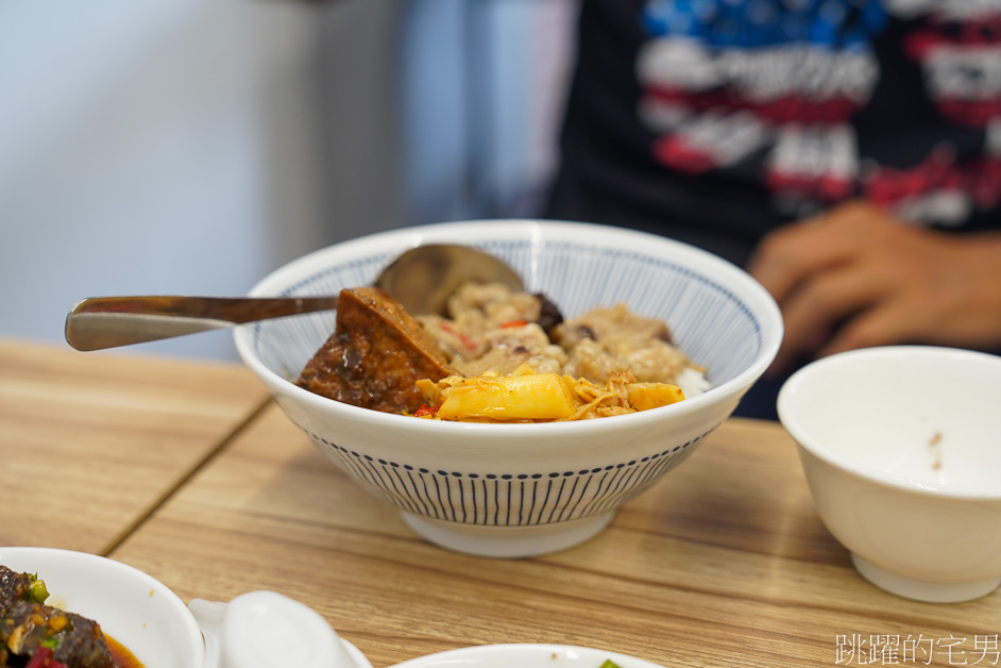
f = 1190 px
Side to side, the width of the braised meat piece at (375, 355) is about 4 centimetres.
The span of the bowl foot ring at (507, 536) along its longest direction is 7 centimetres.
The camera's distance to the braised meat piece at (375, 355) comes out to 41 centimetres.
